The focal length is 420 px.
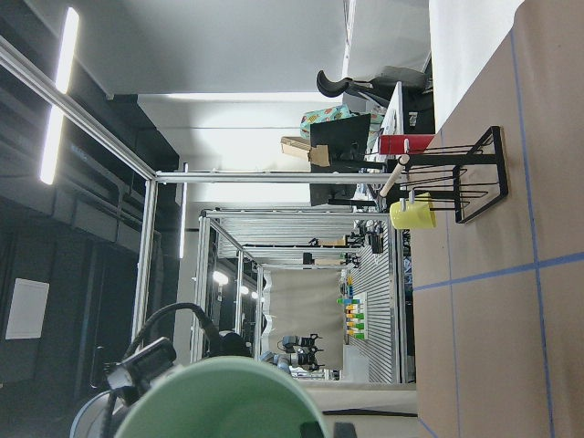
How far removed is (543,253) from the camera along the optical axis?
61.4 centimetres

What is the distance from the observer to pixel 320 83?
2.725 metres

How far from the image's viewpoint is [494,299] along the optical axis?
780 mm

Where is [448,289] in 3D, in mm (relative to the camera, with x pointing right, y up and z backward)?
(388, -180, -1046)

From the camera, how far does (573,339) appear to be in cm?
53.9

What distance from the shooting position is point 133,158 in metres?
1.318

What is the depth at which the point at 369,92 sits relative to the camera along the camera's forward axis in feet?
8.631

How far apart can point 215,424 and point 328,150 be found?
222.2 centimetres

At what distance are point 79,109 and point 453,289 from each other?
100.2cm

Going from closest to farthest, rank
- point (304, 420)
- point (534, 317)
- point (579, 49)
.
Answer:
1. point (304, 420)
2. point (579, 49)
3. point (534, 317)

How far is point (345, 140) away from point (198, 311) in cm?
205.5

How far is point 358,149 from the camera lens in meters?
2.376

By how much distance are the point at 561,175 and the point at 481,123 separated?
12.20 inches

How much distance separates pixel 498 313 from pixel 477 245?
0.504ft

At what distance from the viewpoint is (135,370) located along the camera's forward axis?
0.316 meters

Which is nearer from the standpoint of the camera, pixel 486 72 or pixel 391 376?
pixel 486 72

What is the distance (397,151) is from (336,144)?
102.1 cm

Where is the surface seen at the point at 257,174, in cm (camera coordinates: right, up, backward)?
(-12.4, 15.4, -151.9)

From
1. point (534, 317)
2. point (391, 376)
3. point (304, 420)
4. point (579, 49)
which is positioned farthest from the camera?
point (391, 376)

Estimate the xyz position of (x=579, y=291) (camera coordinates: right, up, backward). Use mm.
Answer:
(362, -93, -527)

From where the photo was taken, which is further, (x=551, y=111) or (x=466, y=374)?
(x=466, y=374)

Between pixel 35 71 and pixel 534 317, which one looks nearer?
pixel 534 317

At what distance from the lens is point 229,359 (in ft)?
0.660
